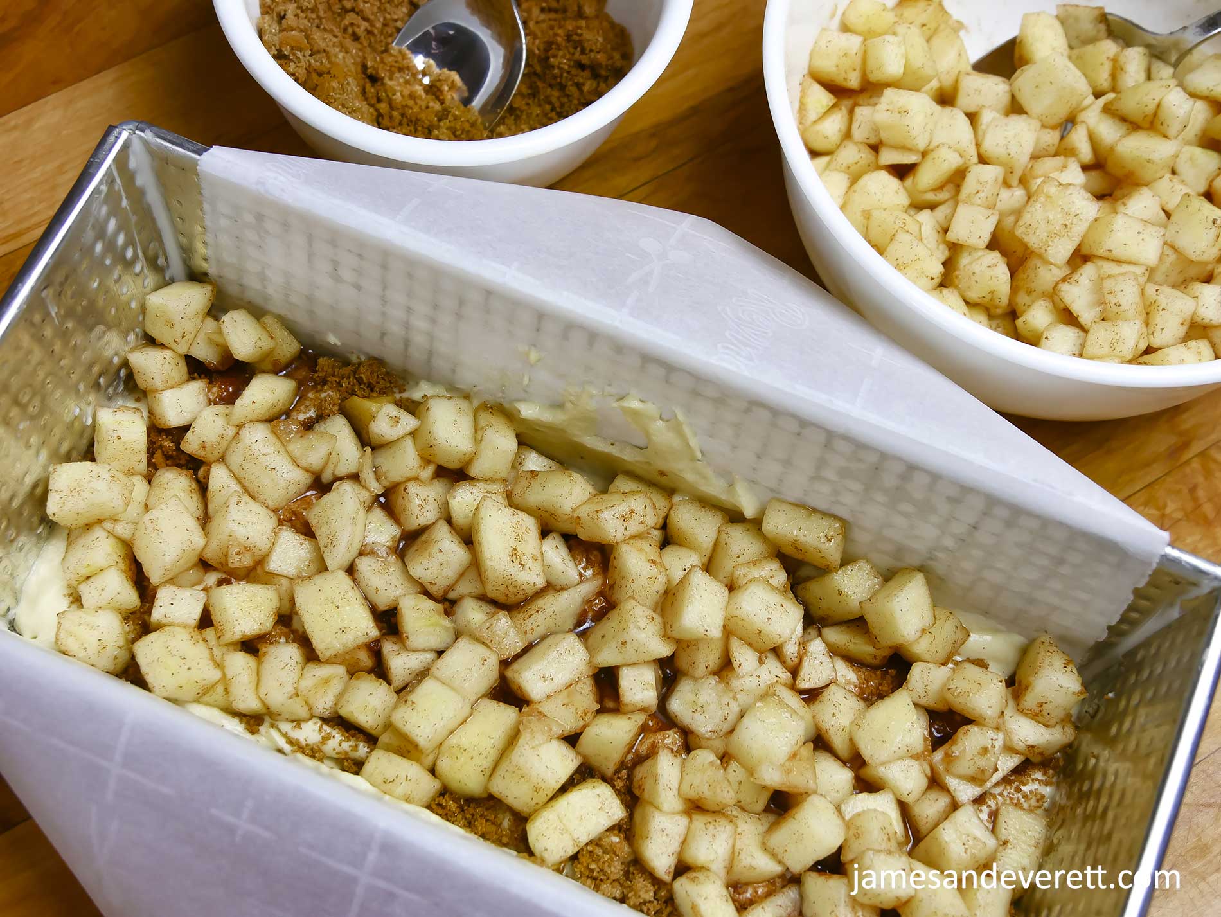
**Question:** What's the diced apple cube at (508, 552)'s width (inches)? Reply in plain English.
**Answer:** 0.5 inches or so.

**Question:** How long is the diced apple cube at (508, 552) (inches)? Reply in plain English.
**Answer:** It's about 0.8 inches long.

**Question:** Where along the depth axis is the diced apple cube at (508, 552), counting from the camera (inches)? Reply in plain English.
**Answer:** 12.3 inches.

